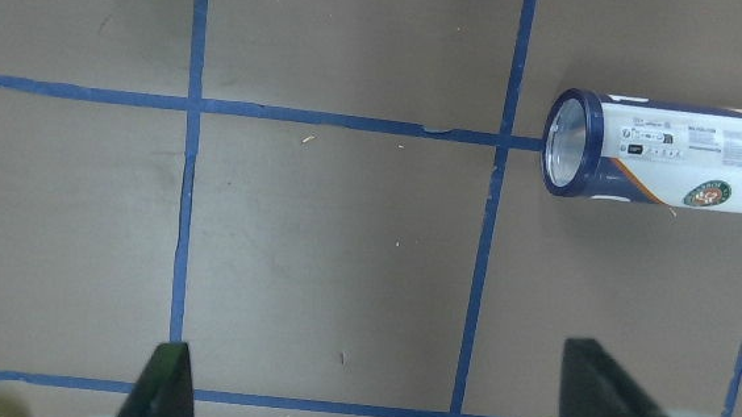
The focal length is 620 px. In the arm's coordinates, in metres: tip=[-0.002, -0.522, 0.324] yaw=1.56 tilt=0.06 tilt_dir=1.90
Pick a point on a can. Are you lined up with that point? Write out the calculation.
Can: at (612, 145)
Going straight down, the gripper lands at: (331, 175)
Gap right in the image ≈ 0.185 m
Gap up in the image ≈ 0.026 m
Image right, in the arm's axes = (cos(yaw), sin(yaw)) = (cos(1.56), sin(1.56)) = (0.011, 1.000)
Image up, in the arm's axes = (-sin(yaw), cos(yaw)) = (-1.000, 0.011)
Move = gap right × image right + gap up × image up = 0.185 × (0.011, 1.000) + 0.026 × (-1.000, 0.011) = (-0.024, 0.185) m
New position = tip + move = (-0.002, -0.522) + (-0.024, 0.185) = (-0.026, -0.337) m
Length of the move = √((-0.024)² + 0.185²) = 0.187 m
Lined up (within 0.02 m)? 0.187 ≥ 0.02, so no
